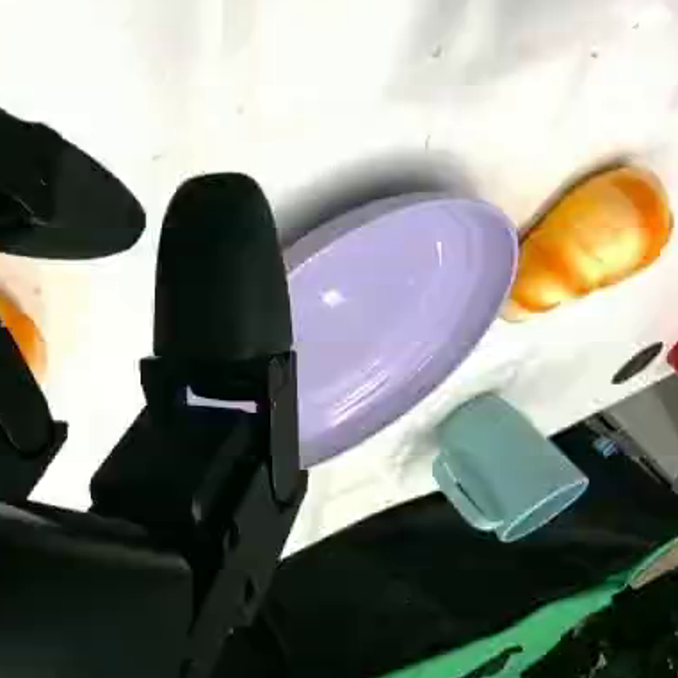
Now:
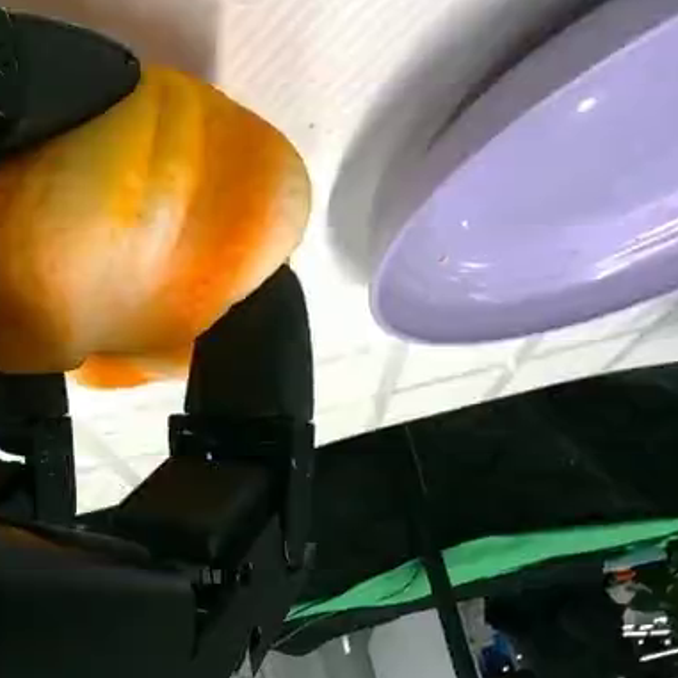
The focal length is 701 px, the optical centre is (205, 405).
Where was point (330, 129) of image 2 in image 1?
[139, 338]
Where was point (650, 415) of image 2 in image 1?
[455, 549]
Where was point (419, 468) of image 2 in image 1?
[277, 634]
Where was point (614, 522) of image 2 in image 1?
[454, 647]
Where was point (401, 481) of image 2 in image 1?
[267, 651]
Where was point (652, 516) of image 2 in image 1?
[481, 635]
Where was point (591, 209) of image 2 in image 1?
[322, 373]
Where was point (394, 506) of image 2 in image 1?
[266, 676]
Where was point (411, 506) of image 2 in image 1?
[281, 672]
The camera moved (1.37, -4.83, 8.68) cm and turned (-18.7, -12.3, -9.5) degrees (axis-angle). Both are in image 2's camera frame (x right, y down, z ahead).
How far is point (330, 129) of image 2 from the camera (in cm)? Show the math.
In image 1: (139, 338)
Lens distortion: small
With the camera's turn undone = (139, 338) rotated by (18.7, 12.3, 9.5) degrees = (325, 92)
Parallax in y = 92 − 129 = -37 px
Pixels from centre = 92 − 405 = -313 px
Depth = (focal length × move down − pixels from centre × move ahead) / parallax = (701 × (-4.83) − (-313) × 8.68) / (-37) = (-3385.83 − (-2716.84)) / (-37) = -668.99 / (-37) = 18.1 cm
